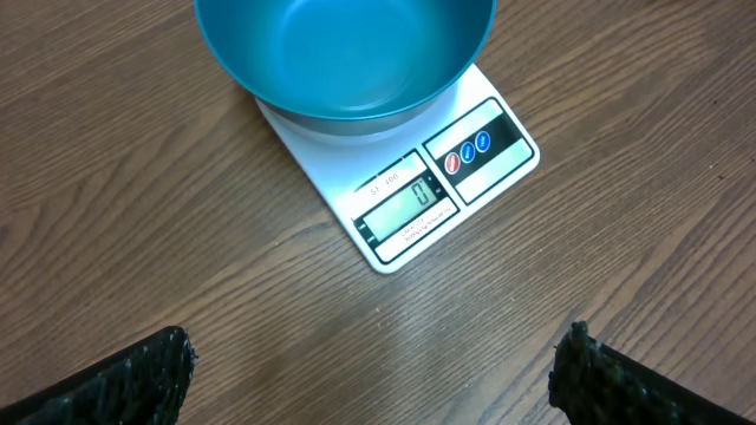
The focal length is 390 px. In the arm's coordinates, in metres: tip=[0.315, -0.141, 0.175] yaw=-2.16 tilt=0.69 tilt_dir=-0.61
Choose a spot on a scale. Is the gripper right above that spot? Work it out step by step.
Scale: at (405, 178)
Where the gripper would land: (373, 320)
Error right in the picture ≈ 0.021 m
Error up in the picture ≈ 0.098 m
Picture right, in the arm's axes = (cos(yaw), sin(yaw)) = (cos(-2.16), sin(-2.16)) = (-0.556, -0.831)
Picture up, in the arm's axes = (-sin(yaw), cos(yaw)) = (0.831, -0.556)
Move = error right × picture right + error up × picture up = 0.021 × (-0.556, -0.831) + 0.098 × (0.831, -0.556) = (0.070, -0.072) m
Target = tip + move = (0.315, -0.141) + (0.070, -0.072) = (0.385, -0.213) m
Distance to move = √(0.070² + (-0.072)²) = 0.100 m
Lined up (within 0.02 m)? 0.100 ≥ 0.02, so no
